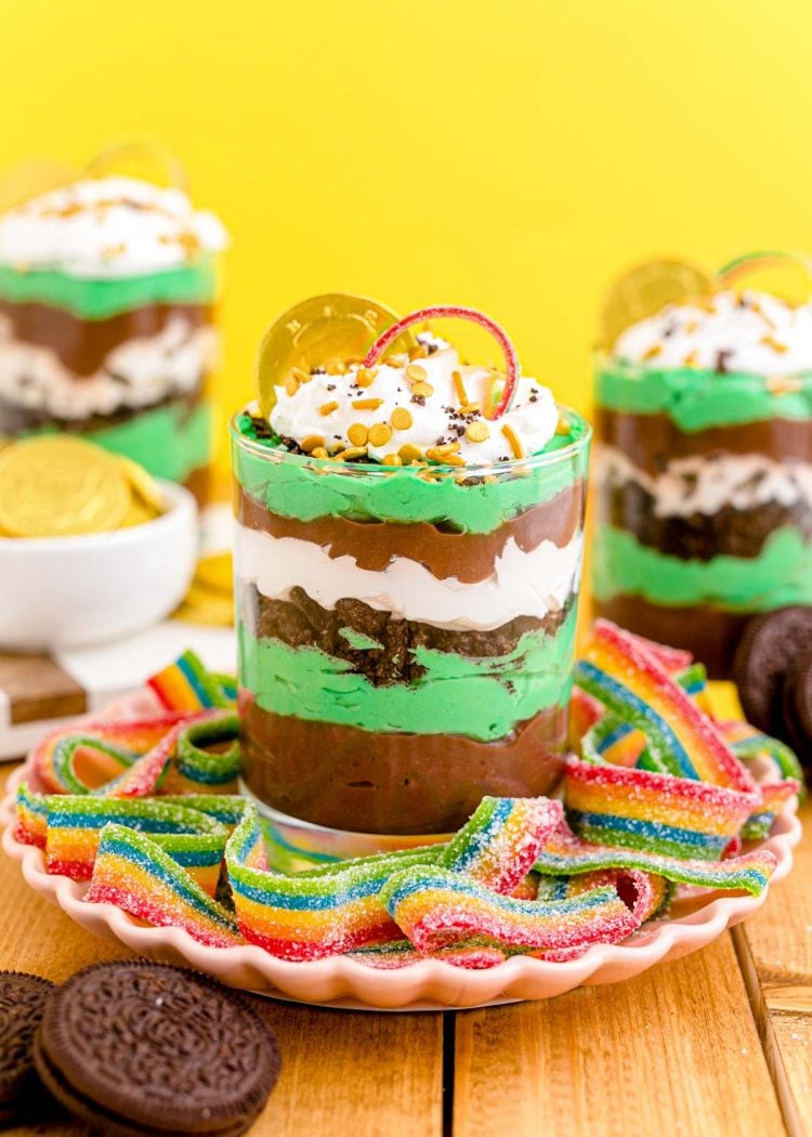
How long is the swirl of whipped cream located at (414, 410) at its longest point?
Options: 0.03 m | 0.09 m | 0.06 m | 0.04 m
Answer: 0.06 m
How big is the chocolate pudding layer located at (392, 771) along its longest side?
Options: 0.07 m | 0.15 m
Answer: 0.07 m
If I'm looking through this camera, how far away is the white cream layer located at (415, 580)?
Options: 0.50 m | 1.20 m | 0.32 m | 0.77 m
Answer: 0.50 m
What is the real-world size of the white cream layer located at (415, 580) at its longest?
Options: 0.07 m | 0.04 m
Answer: 0.07 m
